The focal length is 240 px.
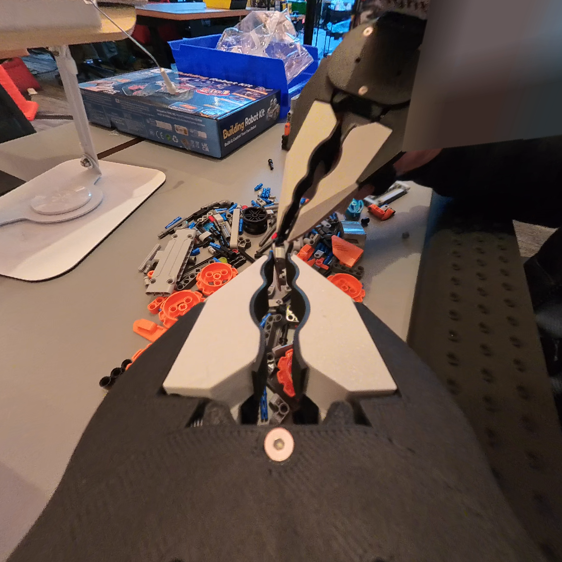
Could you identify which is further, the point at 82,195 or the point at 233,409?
the point at 82,195

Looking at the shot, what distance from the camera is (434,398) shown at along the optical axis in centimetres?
6.2

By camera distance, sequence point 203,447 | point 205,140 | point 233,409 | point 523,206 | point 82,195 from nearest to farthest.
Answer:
point 203,447, point 233,409, point 523,206, point 82,195, point 205,140

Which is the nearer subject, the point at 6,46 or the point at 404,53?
the point at 404,53

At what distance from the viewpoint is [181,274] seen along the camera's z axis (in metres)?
0.231

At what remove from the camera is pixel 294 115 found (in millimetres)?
179

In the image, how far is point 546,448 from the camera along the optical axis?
146mm

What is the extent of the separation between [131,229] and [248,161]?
225mm

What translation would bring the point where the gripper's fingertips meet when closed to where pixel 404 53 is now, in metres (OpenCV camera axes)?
(0.081, -0.134, 0.003)

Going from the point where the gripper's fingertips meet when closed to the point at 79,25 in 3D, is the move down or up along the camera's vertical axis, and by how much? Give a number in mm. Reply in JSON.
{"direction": "up", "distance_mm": 217}

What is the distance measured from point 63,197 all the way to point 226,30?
590mm

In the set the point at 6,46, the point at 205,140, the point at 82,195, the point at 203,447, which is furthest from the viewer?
the point at 205,140

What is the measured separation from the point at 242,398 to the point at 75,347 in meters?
0.194

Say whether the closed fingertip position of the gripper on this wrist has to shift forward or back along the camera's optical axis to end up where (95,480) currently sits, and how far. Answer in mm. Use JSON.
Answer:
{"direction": "back", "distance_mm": 104}

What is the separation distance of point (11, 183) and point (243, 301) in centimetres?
45.0

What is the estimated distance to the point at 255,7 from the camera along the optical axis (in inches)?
90.26

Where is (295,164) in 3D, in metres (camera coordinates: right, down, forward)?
(0.011, -0.087, 0.177)

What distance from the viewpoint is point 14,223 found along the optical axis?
271 millimetres

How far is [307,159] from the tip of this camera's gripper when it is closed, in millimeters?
80

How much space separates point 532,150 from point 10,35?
18.19 inches

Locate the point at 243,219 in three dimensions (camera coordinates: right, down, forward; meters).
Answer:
(-0.045, -0.073, 0.278)

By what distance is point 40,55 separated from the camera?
3277 mm

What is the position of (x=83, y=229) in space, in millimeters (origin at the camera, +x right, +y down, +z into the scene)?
(-228, -59, 272)

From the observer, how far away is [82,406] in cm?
16.4

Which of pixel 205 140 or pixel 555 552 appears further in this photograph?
pixel 205 140

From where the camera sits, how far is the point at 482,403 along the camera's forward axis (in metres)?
0.160

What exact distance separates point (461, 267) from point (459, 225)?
77 millimetres
